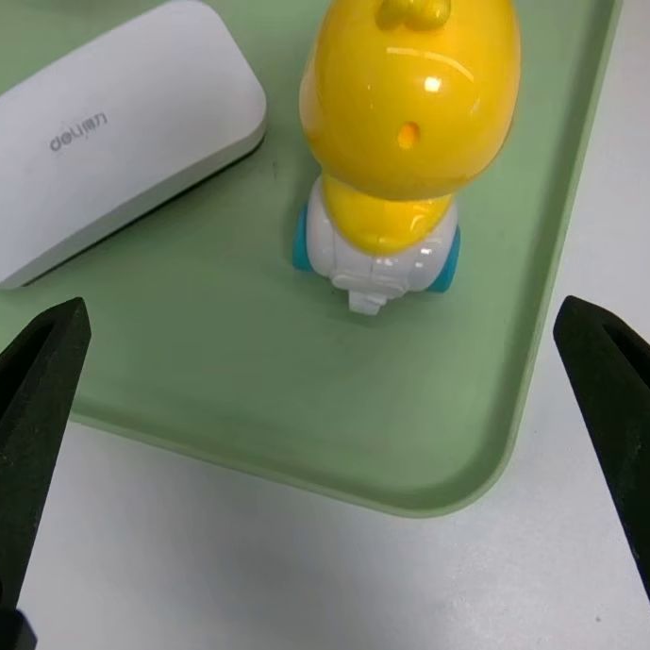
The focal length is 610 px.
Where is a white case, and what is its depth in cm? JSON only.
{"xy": [138, 114], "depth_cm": 21.5}
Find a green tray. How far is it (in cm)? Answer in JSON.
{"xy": [348, 404], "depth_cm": 22.9}
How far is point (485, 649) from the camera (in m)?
0.217
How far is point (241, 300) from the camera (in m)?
0.237
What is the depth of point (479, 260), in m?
0.228
